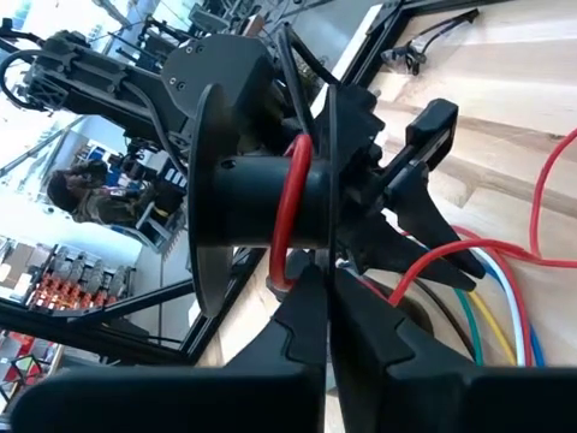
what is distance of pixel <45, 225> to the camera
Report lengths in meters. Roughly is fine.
4.46 m
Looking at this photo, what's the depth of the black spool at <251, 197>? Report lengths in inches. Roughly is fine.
4 in
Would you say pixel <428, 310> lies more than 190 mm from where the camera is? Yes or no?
yes
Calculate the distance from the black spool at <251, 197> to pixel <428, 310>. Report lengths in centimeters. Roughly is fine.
28 cm
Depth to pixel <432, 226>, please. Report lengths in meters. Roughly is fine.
0.25 m
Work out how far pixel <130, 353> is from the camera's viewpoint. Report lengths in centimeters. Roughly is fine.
68 cm
